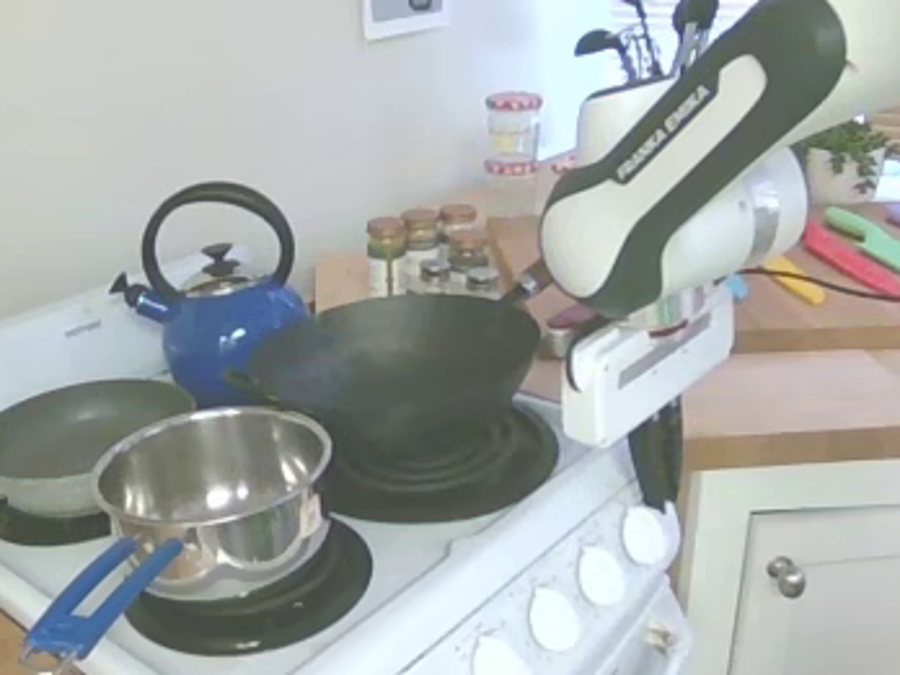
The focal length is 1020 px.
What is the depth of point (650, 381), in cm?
78.1
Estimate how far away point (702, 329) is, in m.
0.82
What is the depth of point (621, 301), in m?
0.63
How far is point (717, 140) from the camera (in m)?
0.53
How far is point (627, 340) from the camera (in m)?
0.75
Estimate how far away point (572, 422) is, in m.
0.76
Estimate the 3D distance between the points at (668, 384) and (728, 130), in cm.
31.6
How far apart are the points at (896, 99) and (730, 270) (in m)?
0.18
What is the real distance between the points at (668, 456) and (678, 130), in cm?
36.0
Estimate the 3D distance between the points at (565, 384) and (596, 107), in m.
0.20
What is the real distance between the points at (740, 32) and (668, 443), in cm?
40.5
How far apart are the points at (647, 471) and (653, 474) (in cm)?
0.5
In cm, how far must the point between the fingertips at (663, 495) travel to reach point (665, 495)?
1.6
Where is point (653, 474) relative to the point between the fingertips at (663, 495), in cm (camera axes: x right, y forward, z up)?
-1.5, -1.7, 2.0
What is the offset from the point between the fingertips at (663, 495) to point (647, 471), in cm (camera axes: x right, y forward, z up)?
-1.8, -1.4, 2.2
